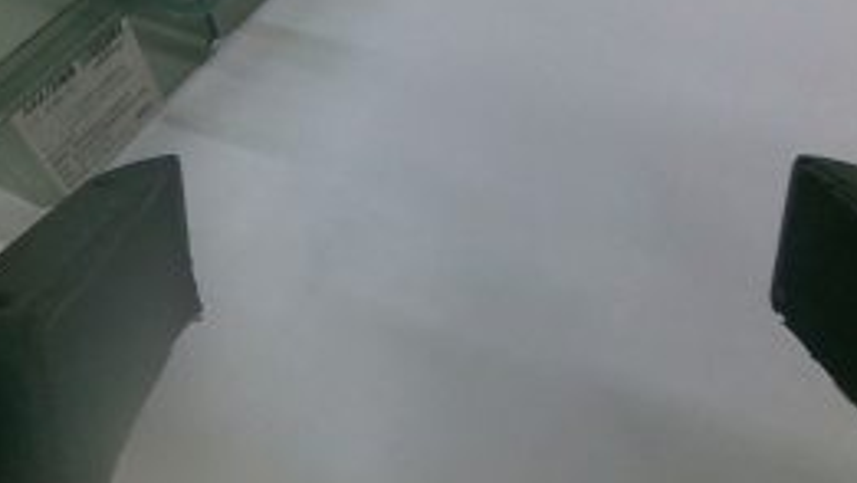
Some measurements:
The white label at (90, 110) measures 3.3cm across.
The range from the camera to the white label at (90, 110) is 16.3cm.
